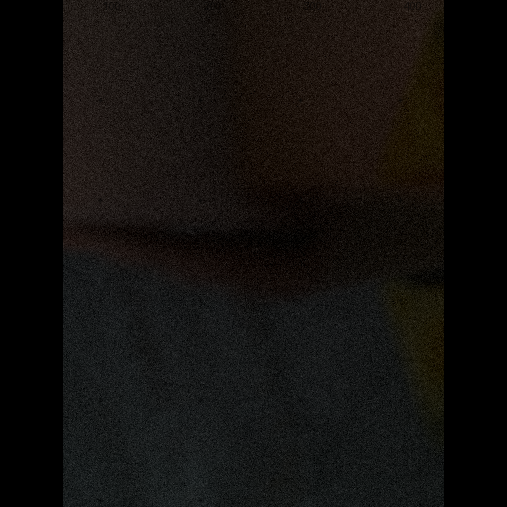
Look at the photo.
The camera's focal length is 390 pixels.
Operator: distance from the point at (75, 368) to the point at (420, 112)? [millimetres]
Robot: 320 mm
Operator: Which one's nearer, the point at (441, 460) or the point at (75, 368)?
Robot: the point at (441, 460)
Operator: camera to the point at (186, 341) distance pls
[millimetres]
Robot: 206 mm
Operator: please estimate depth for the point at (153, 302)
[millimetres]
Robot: 226 mm
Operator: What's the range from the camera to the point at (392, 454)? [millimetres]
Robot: 131 mm
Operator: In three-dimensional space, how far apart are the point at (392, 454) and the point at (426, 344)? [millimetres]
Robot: 80 mm
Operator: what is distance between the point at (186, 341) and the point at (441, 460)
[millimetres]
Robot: 128 mm
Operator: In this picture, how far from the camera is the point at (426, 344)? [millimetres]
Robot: 71 mm
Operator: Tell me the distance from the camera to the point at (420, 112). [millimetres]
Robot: 68 mm
